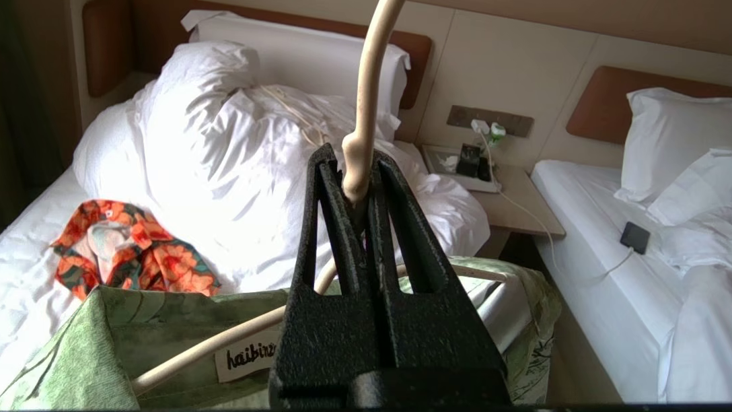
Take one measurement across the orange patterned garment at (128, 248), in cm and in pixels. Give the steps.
Physical size ≈ 33.7 cm
Endpoints: (54, 251), (192, 246)
Size in the image = √((192 - 54)² + (251 - 246)²) = 138 px
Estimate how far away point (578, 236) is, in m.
1.477
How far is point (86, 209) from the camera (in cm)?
108.5
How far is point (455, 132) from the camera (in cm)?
180.4
